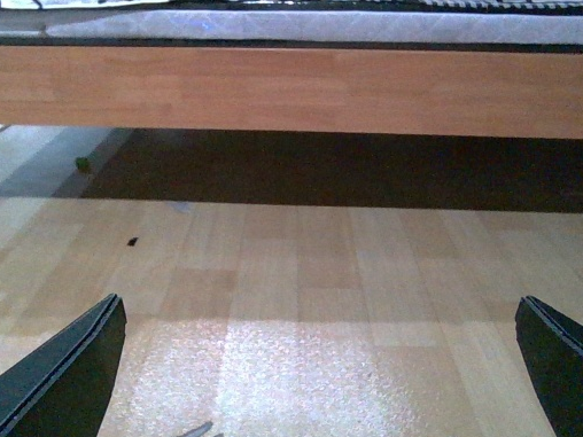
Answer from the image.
camera depth of the spot at column 243, row 373: 75.0 centimeters.
the spot at column 51, row 18 range from camera: 87.1 centimeters.
nearer to lens (the spot at column 193, row 232 / the spot at column 29, row 368): The spot at column 29, row 368.
camera depth of the spot at column 29, row 271: 95.5 centimeters.
the spot at column 326, row 427 camera distance: 66.3 centimeters.
the spot at column 443, row 275 z-depth: 97.1 centimeters.
Euclidean distance the spot at column 29, row 368 to the spot at column 443, row 275: 97.0 centimeters.
